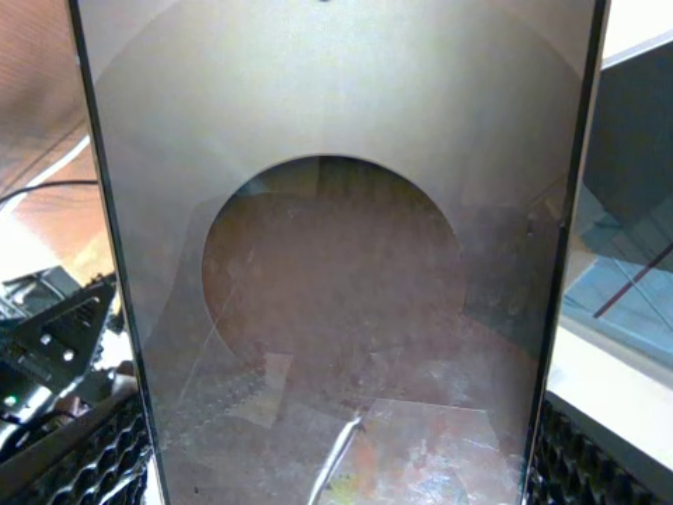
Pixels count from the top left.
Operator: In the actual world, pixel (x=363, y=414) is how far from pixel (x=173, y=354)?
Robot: approx. 39 mm
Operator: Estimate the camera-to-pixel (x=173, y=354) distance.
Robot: approx. 86 mm
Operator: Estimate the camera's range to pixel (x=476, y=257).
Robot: approx. 79 mm
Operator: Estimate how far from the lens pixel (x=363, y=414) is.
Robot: approx. 90 mm
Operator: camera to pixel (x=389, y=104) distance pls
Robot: approx. 72 mm
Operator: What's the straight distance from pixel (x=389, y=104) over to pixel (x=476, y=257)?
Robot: approx. 30 mm
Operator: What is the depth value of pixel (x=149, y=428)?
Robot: approx. 93 mm
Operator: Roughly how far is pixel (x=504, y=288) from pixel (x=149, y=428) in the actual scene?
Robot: approx. 75 mm
